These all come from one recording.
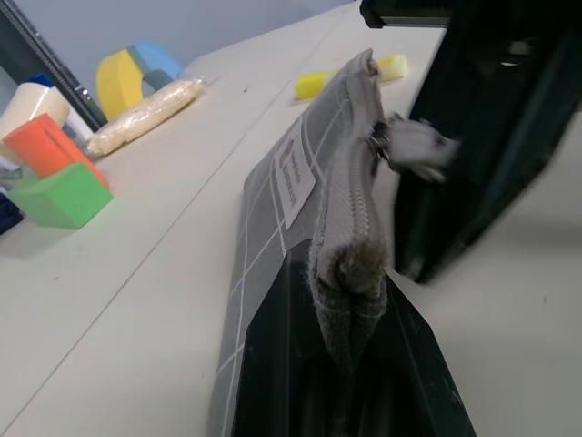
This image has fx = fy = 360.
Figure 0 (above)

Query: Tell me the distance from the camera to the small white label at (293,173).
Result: 15.5 centimetres
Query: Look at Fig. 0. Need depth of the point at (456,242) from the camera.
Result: 8.4 centimetres
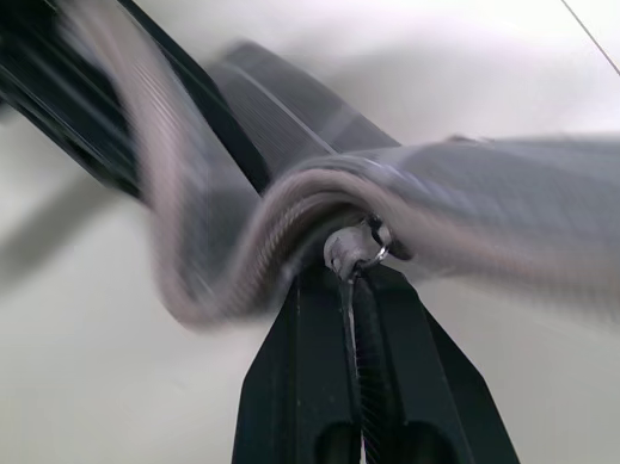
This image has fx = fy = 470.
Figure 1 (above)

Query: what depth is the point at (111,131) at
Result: 9.8 centimetres
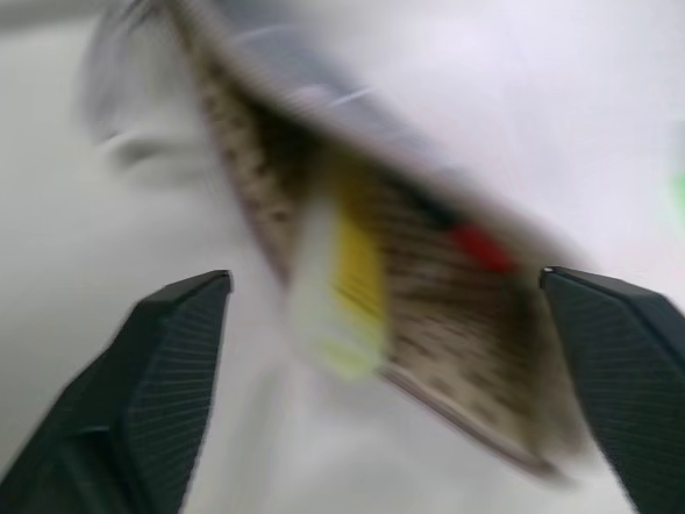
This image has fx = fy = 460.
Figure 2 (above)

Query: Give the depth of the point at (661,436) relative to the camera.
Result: 6.5 centimetres
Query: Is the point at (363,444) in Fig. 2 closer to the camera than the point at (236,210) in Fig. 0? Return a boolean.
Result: true
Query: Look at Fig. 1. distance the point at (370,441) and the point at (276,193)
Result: 4.0 centimetres
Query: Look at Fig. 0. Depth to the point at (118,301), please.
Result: 24.8 centimetres
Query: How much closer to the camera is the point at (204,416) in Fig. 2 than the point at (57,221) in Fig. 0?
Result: 31.2 centimetres
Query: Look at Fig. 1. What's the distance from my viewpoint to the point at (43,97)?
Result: 10.1 centimetres
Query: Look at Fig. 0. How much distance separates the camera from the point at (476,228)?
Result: 8.0 centimetres
